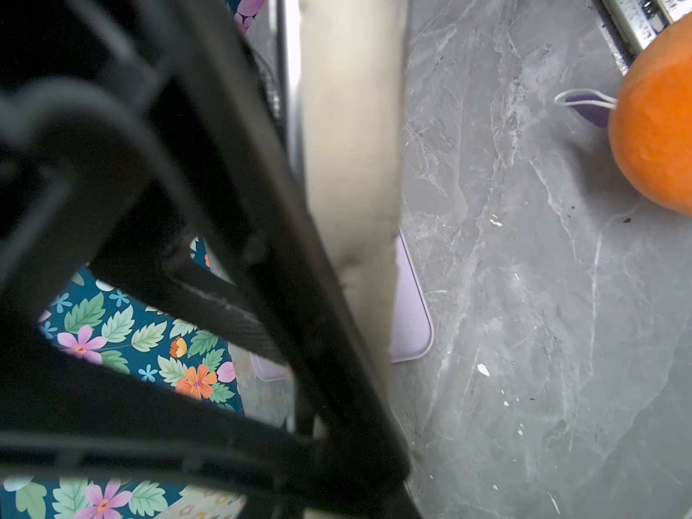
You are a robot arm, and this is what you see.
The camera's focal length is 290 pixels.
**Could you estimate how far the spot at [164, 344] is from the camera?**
approximately 57.5 cm

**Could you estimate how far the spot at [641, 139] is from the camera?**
approximately 18.9 cm

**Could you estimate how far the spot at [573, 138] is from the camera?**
approximately 27.0 cm

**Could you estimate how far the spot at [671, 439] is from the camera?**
approximately 24.5 cm

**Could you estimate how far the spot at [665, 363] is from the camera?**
approximately 24.4 cm

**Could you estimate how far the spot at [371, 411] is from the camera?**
approximately 5.7 cm

